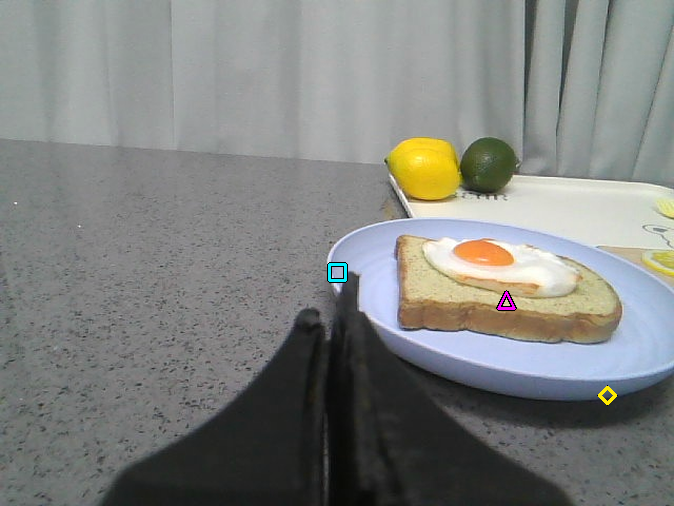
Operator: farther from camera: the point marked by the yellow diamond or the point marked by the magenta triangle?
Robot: the point marked by the magenta triangle
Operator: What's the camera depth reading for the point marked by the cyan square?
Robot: 13.6 inches
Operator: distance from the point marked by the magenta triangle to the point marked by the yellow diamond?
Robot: 3.2 inches
